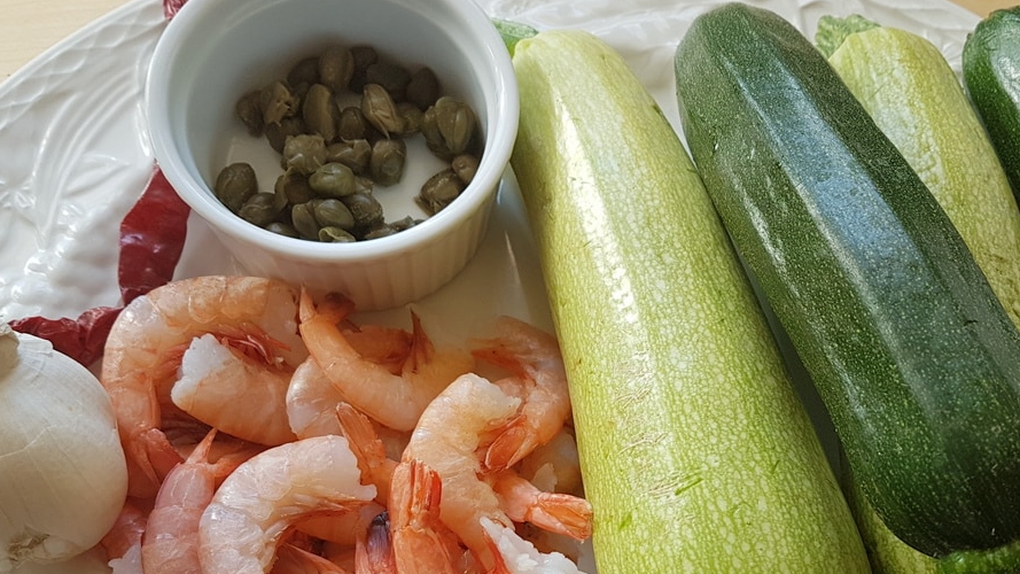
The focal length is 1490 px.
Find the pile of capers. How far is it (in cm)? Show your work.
Pixel: (349, 146)
Edge pixels: (217, 183), (475, 114)
Size in pixels = √((475 − 217)² + (183 − 114)²) = 267 px
Real size ≈ 6.9 cm
Distance from the camera = focal length × real size ÷ size in pixels = 1490 × 6.9 ÷ 267 = 38.5 cm
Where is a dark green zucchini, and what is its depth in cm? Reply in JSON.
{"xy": [890, 317], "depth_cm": 31.8}
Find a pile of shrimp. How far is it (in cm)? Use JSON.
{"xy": [364, 544], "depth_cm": 35.4}
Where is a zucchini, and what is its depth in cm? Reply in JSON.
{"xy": [687, 421], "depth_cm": 33.2}
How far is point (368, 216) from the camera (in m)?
0.374
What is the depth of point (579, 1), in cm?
42.7
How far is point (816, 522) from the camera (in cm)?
32.7
